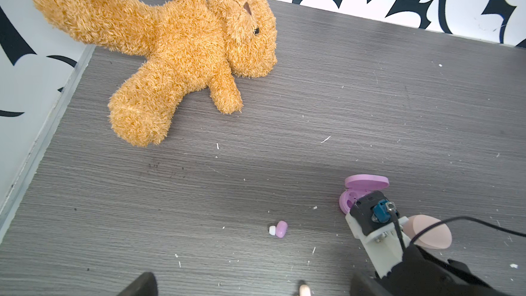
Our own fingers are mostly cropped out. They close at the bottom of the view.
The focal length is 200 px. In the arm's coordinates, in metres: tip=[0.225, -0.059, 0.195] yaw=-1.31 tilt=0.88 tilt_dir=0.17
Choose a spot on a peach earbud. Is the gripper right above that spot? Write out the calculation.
Peach earbud: at (303, 294)
Going straight down, the gripper lands at: (234, 271)
Gap right in the image ≈ 0.089 m
Gap up in the image ≈ -0.025 m
Image right, in the arm's axes = (cos(yaw), sin(yaw)) = (cos(-1.31), sin(-1.31)) = (0.258, -0.966)
Image up, in the arm's axes = (-sin(yaw), cos(yaw)) = (0.966, 0.258)
Move = gap right · image right + gap up · image up = 0.089 · (0.258, -0.966) + (-0.025) · (0.966, 0.258) = (-0.001, -0.092) m
Goal = tip + move = (0.225, -0.059) + (-0.001, -0.092) = (0.224, -0.151) m
Distance to move = √((-0.001)² + (-0.092)²) = 0.092 m
Lined up (within 0.02 m)? 0.092 ≥ 0.02, so no
